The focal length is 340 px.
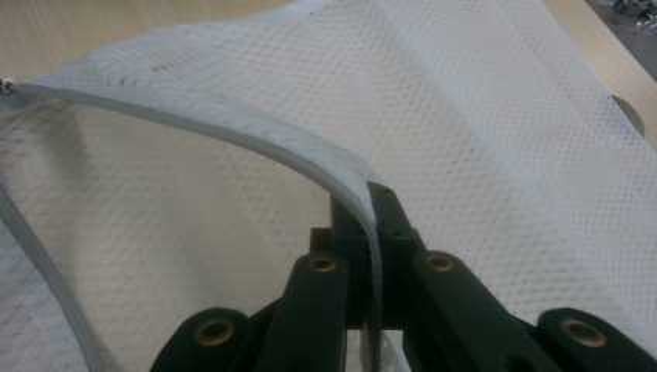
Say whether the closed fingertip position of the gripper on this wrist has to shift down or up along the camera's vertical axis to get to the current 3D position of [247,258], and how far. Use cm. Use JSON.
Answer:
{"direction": "down", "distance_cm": 3.1}

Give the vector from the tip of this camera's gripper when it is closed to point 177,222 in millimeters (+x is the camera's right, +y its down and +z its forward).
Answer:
(-86, 12, 61)

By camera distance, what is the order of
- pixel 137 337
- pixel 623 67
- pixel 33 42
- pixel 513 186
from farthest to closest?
pixel 623 67 > pixel 513 186 > pixel 33 42 > pixel 137 337

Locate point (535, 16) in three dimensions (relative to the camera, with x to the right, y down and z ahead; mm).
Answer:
(190, -155, 307)

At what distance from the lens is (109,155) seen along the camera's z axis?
0.572 ft

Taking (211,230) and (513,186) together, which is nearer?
(211,230)

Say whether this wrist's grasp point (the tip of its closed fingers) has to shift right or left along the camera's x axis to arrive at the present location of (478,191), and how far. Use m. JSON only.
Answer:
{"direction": "right", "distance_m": 0.092}

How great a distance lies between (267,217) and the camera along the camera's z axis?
0.185 m

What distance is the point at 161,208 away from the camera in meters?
0.173

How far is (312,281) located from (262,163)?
0.135 metres

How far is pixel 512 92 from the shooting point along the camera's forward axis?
267mm

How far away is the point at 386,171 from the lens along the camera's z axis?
0.215 metres

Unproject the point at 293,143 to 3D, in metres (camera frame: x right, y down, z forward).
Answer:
(-0.010, -0.012, 0.094)

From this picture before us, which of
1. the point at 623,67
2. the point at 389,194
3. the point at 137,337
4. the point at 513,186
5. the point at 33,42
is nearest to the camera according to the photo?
the point at 389,194

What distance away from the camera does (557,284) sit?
0.216 m

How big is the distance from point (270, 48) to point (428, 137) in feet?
0.400

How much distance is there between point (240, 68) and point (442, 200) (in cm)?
15.4

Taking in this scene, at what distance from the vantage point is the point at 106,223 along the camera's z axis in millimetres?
165

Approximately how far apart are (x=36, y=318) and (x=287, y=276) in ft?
0.361

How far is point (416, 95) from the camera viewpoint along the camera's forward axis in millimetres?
239

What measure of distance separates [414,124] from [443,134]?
2.2cm

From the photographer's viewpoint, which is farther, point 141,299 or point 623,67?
point 623,67

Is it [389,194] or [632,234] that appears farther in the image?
[632,234]

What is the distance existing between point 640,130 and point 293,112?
0.987 ft

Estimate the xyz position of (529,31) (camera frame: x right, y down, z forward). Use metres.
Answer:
(0.180, -0.137, 0.298)

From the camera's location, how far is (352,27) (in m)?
0.247

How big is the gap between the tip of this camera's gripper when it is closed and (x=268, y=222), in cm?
8.4
